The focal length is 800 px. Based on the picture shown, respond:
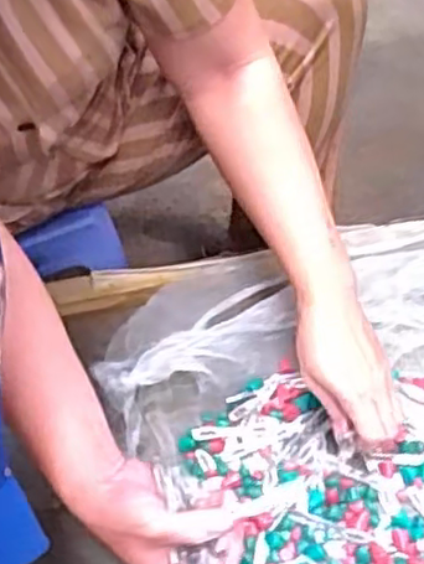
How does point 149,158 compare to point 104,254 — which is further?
point 104,254

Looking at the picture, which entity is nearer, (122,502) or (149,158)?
(122,502)

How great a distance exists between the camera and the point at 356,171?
1185 mm

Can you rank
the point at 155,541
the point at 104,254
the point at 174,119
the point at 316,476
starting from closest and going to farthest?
the point at 155,541
the point at 316,476
the point at 174,119
the point at 104,254

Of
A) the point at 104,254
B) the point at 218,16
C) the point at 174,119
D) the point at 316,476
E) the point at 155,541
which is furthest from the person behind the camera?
the point at 104,254

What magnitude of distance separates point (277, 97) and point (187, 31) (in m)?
0.086

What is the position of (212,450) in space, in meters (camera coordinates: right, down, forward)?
(0.001, 0.141, 0.672)

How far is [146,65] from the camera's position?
757mm

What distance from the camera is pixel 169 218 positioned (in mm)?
1132

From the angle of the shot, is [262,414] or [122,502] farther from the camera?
[262,414]

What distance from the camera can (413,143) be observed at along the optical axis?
3.974ft

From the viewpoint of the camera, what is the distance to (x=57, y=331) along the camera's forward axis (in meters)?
0.597

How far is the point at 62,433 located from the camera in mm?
575

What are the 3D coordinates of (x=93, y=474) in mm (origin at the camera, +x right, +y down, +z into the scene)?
(-81, 133, 565)

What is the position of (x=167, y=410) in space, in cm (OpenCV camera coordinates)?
(-3.7, 11.1, 69.5)

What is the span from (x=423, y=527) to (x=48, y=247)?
0.498 m

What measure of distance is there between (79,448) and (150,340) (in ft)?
0.577

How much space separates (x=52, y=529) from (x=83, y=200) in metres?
0.354

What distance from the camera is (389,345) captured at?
734mm

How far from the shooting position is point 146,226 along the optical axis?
3.726 feet

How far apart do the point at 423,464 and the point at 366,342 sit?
0.120m

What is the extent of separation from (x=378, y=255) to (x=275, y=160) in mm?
180

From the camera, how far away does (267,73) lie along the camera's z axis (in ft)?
2.043
